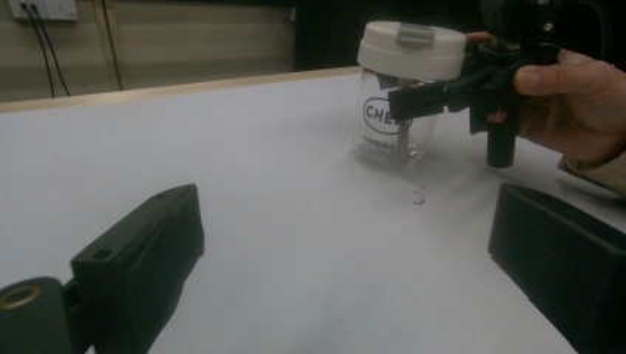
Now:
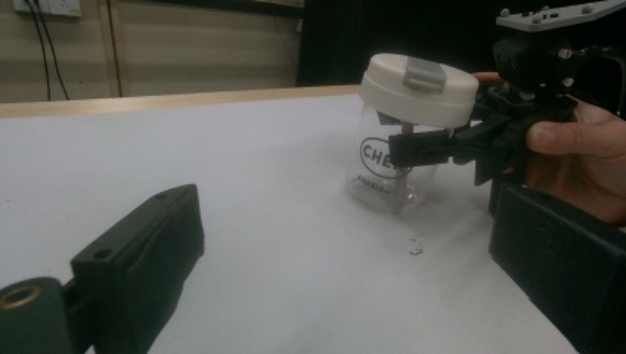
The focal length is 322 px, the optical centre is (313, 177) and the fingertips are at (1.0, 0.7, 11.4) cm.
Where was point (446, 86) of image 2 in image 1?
[435, 41]
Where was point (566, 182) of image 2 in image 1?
[554, 124]
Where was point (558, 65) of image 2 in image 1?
[538, 13]
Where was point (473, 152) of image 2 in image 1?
[465, 99]
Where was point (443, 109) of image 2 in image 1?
[434, 62]
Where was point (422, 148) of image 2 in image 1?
[419, 98]
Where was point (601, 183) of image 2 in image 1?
[586, 123]
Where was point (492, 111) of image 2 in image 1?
[482, 65]
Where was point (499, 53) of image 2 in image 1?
[486, 10]
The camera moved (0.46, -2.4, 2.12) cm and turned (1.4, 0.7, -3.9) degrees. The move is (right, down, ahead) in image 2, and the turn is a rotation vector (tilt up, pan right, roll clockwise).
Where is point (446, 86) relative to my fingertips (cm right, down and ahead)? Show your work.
Match in image 1: (435, 41)
Lens distortion: small
With the camera's turn undone = (435, 41) rotated by (-1.4, -0.7, 3.9) degrees = (438, 59)
Parallax in y = 59 - 86 = -27 px
Pixels from centre = 59 - 177 = -118 px
Depth = (focal length * move down - pixels from centre * move ahead) / parallax = (322 * (-2.4) - (-118) * 2.12) / (-27) = (-772.8 - (-250.16)) / (-27) = -522.64 / (-27) = 19.4 cm
Right of the camera = (x - centre x) * depth / focal length = (446 - 313) * 19.4 / 322 = 8.0 cm
Down from the camera = (y - centre y) * depth / focal length = (86 - 177) * 19.4 / 322 = -5.5 cm
From the fingertips = (right, down, depth) - fingertips = (8.0, -5.5, 19.4) - (1.0, 0.7, 11.4) = (7.0, -6.2, 8.0) cm
Would the fingertips close on that exact spot? no
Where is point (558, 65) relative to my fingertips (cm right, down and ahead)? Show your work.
Match in image 1: (538, 13)
Lens distortion: small
With the camera's turn undone = (538, 13) rotated by (-1.4, -0.7, 3.9) degrees = (540, 39)
Parallax in y = 39 - 65 = -26 px
Pixels from centre = 39 - 177 = -138 px
Depth = (focal length * move down - pixels from centre * move ahead) / parallax = (322 * (-2.4) - (-138) * 2.12) / (-26) = (-772.8 - (-292.56)) / (-26) = -480.24 / (-26) = 18.5 cm
Right of the camera ~ 14.3 cm
Down from the camera ~ -6.5 cm
From the fingertips = (right, down, depth) - fingertips = (14.3, -6.5, 18.5) - (1.0, 0.7, 11.4) = (13.3, -7.2, 7.1) cm
Would the fingertips close on that exact spot? no
